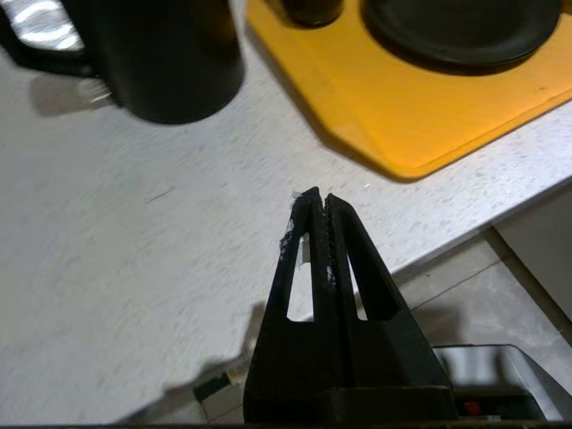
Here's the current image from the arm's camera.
From the camera, how far is the spot at 59,379, in centimeters? -> Around 27.9 cm.
Work out whether the spot at 183,351 or the spot at 290,78 is the more distant one. -> The spot at 290,78.
What is the depth value of the spot at 77,173, in centimeters? -> Around 36.0 cm.
Pick the nearer of the spot at 513,335 and the spot at 140,215. -> The spot at 140,215.
is the camera less than 60 cm away from the spot at 60,152
Answer yes or no. -> Yes.
How far from the spot at 513,335 is the spot at 59,379, in centimeters? -> Around 119.6 cm.
How long would a straight line from the spot at 77,173 to the spot at 60,152 be, in centimeters? -> Around 3.3 cm.
